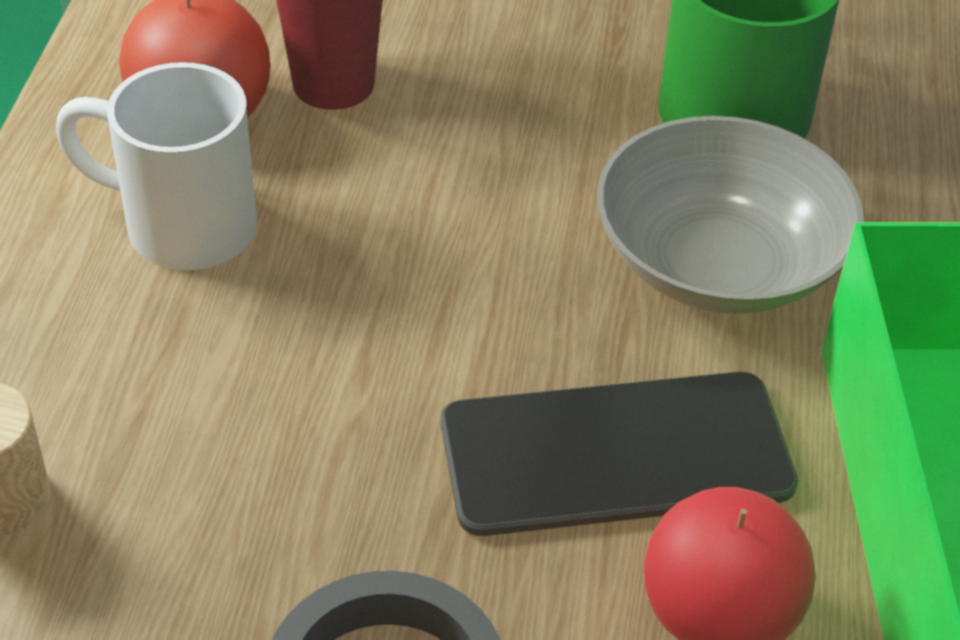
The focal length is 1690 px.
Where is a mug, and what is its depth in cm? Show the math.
Position in the image: (174, 185)
Edge pixels: (133, 75), (213, 265)
Apparent size = sqrt((213 - 133)^2 + (265 - 75)^2) = 206 px
True size: about 10.3 cm
Distance from the camera = focal length * true size / apparent size = 1690 * 10.3 / 206 = 84.5 cm
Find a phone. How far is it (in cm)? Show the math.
Position in the image: (611, 451)
Edge pixels: (449, 470), (781, 433)
Apparent size = sqrt((781 - 449)^2 + (470 - 433)^2) = 334 px
True size: about 15.8 cm
Distance from the camera = focal length * true size / apparent size = 1690 * 15.8 / 334 = 79.9 cm
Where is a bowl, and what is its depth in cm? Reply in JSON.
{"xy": [728, 213], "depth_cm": 90.1}
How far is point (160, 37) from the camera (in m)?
0.89
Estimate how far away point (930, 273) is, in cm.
79.9
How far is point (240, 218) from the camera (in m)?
0.86
